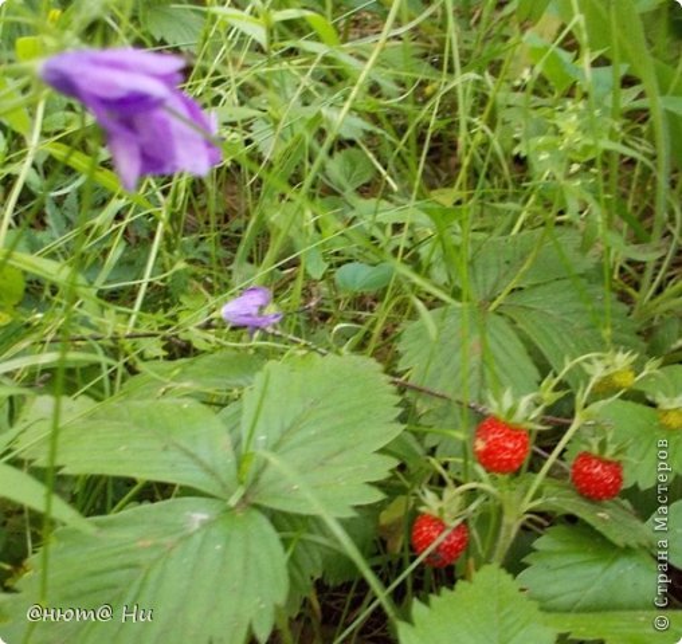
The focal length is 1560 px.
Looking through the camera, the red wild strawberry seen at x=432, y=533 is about 332mm away.
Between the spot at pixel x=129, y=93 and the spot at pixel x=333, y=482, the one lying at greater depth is the spot at pixel x=333, y=482.
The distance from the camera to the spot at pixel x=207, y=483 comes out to 321mm.
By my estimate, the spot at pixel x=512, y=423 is 326mm from the camera.
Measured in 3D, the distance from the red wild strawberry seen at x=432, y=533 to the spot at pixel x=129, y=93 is 140mm.
